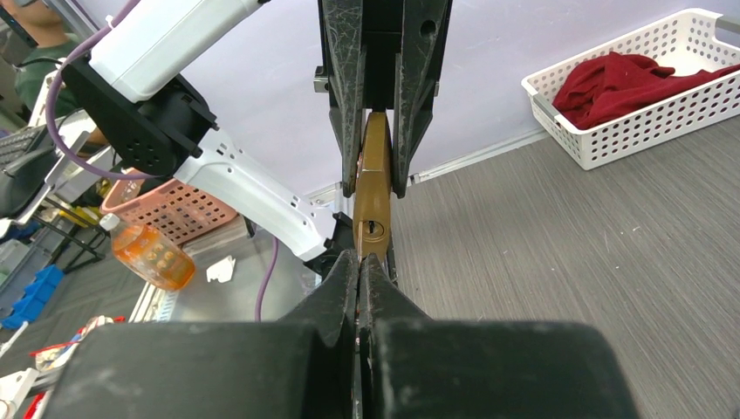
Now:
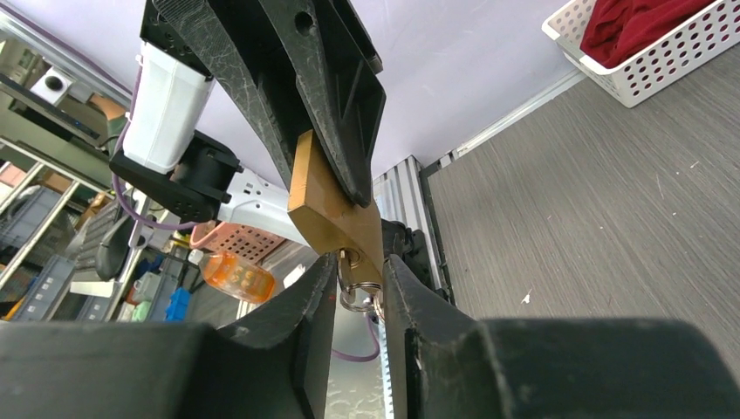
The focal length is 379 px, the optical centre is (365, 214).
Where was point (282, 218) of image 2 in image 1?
[253, 190]
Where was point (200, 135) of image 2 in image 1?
[179, 77]
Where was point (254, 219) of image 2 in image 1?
[218, 185]
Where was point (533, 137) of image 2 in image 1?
[496, 177]
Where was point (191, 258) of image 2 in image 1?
[104, 223]
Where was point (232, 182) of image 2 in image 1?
[205, 137]
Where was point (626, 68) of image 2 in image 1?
[594, 133]
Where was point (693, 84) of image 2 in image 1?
[638, 162]
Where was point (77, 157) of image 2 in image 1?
out of view
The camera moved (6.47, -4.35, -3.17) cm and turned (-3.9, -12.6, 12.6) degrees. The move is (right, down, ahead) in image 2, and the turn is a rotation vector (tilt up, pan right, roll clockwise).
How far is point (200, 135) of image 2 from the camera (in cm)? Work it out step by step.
Same point in image 1: (179, 77)
Lens distortion: small
Without the rotation = (179, 77) rotated by (3.9, 12.6, -12.6) degrees = (245, 93)
Shift in x = 245 − 200 = 45 px
Pixels from centre = 245 − 365 = -120 px
Depth = (focal length × move right − pixels from centre × move ahead) / shift = (379 × 6.47 − (-120) × (-3.17)) / 45 = (2452.13 − 380.4) / 45 = 2071.73 / 45 = 46.0 cm
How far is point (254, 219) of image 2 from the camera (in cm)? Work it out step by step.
Same point in image 1: (218, 185)
Lens distortion: small
Without the rotation = (218, 185) rotated by (3.9, 12.6, -12.6) degrees = (301, 184)
Shift in x = 301 − 254 = 47 px
Pixels from centre = 301 − 365 = -64 px
Depth = (focal length × move right − pixels from centre × move ahead) / shift = (379 × 6.47 − (-64) × (-3.17)) / 47 = (2452.13 − 202.88) / 47 = 2249.25 / 47 = 47.9 cm
